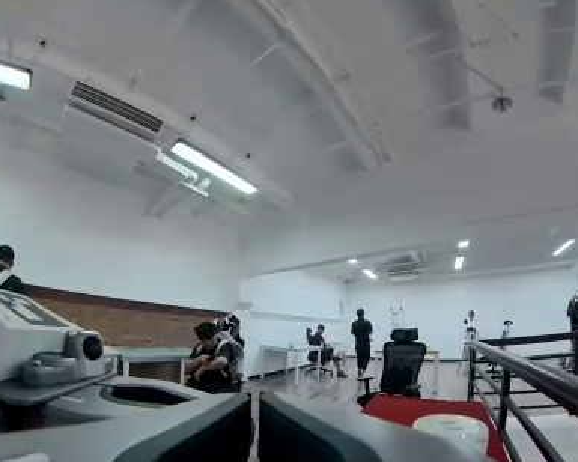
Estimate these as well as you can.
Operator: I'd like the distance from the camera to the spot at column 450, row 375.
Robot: Roughly 385.5 cm from the viewpoint.
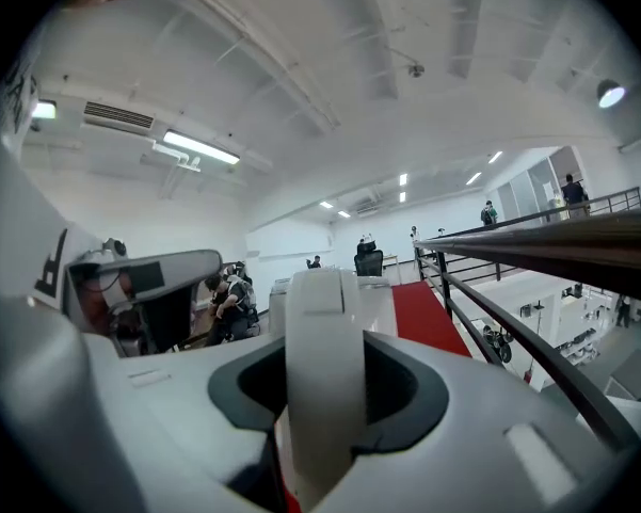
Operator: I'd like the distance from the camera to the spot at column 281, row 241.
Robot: Roughly 478.9 cm from the viewpoint.
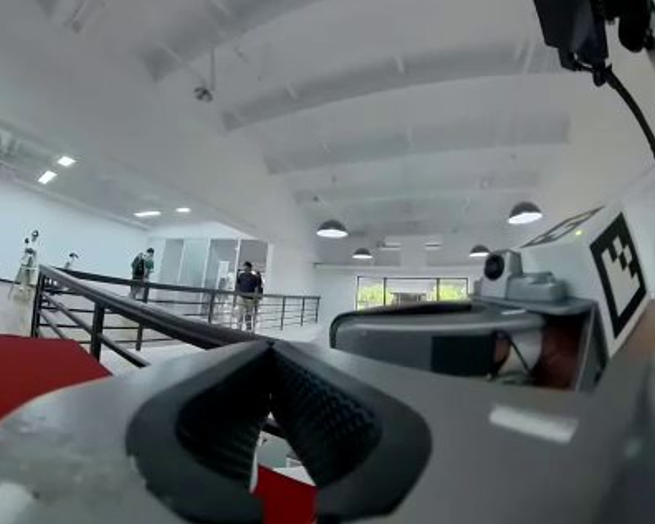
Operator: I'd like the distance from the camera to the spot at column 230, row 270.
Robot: Roughly 511.2 cm from the viewpoint.
